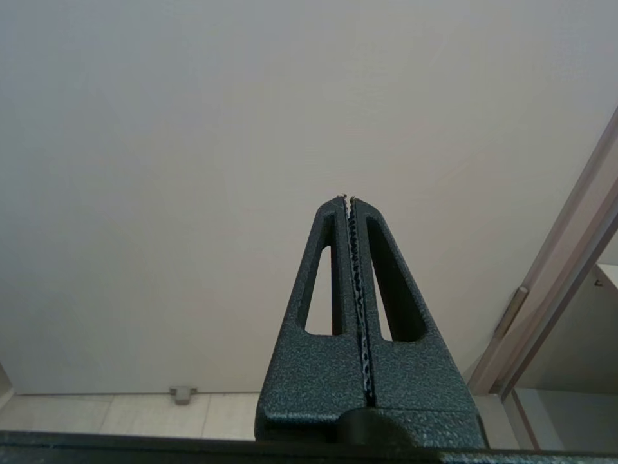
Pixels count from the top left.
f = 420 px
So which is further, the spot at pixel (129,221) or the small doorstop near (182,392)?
the small doorstop near (182,392)

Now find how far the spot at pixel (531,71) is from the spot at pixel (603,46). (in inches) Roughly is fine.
approx. 3 inches

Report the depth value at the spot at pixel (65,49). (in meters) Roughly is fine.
approx. 0.44 meters

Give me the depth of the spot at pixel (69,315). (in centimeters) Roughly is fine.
approx. 68 centimeters

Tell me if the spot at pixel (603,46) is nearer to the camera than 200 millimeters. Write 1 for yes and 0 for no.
0

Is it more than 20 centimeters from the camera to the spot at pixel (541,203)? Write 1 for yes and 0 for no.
1

